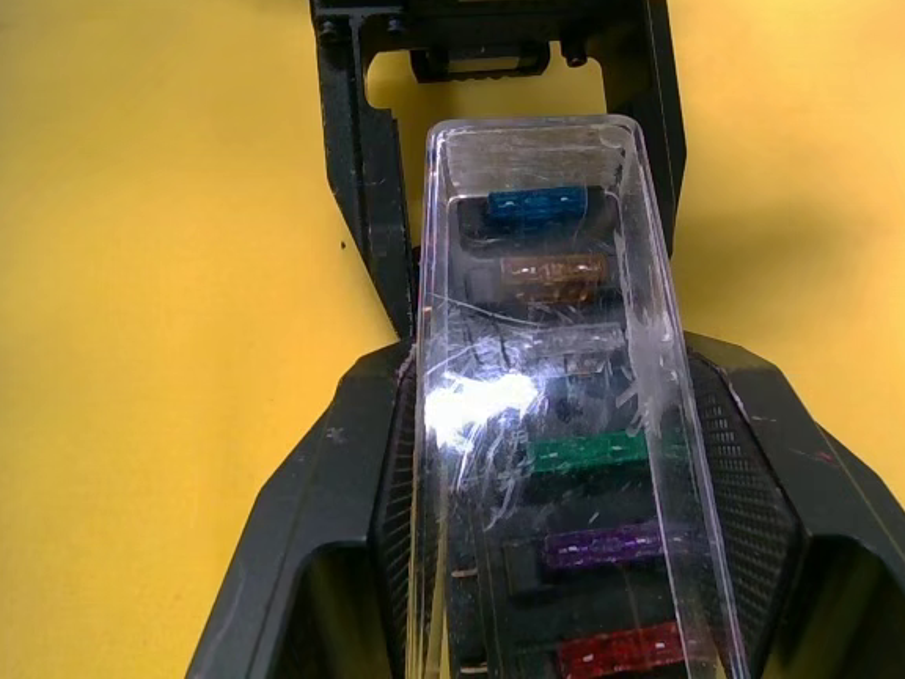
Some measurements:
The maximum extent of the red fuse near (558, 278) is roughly 17 mm.
